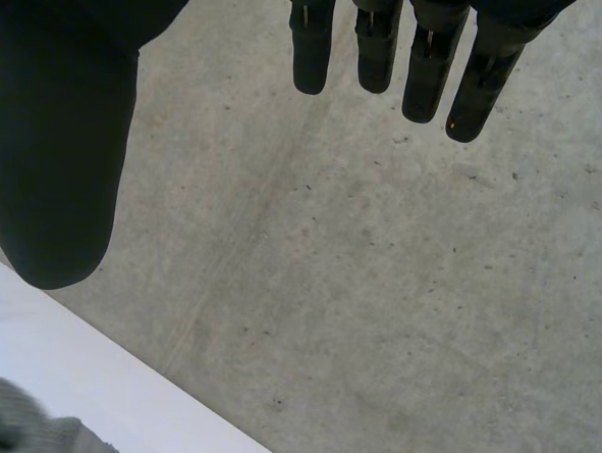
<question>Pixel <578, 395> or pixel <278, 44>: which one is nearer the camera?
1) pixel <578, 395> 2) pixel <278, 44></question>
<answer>1)</answer>
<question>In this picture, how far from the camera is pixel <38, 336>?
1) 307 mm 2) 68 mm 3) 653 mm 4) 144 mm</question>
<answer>3)</answer>
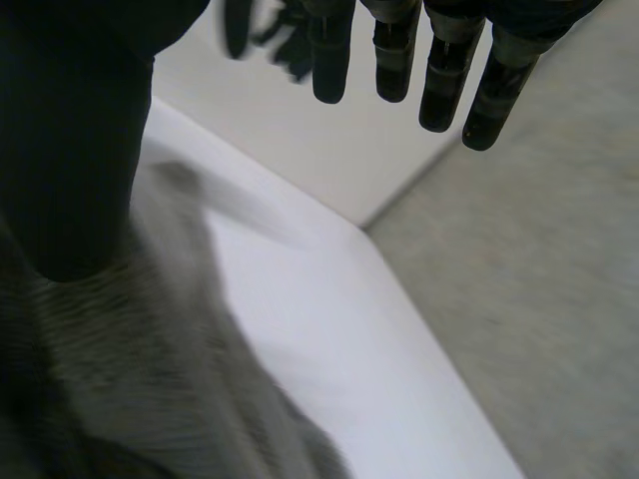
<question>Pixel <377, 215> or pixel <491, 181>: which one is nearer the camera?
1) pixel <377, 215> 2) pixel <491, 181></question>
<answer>2)</answer>
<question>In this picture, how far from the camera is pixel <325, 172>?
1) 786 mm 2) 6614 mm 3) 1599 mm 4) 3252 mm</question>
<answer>1)</answer>
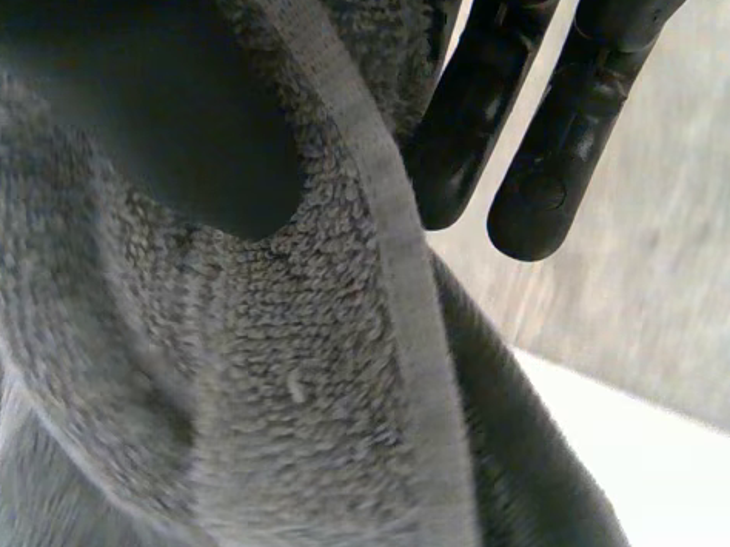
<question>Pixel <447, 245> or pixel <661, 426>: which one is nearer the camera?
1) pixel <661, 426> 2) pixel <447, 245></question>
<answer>1)</answer>
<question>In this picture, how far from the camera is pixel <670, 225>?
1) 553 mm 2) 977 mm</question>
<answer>1)</answer>
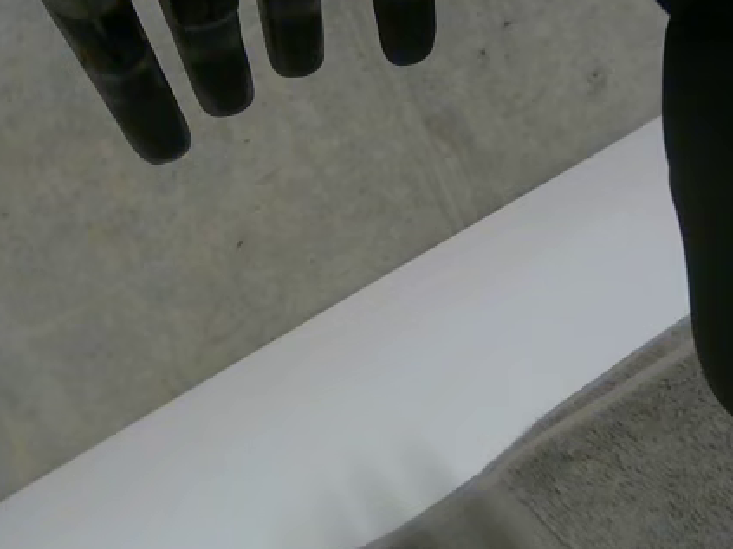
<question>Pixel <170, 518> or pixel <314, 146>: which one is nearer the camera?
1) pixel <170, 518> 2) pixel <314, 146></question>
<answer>1)</answer>
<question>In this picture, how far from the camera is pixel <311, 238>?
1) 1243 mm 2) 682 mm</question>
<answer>2)</answer>
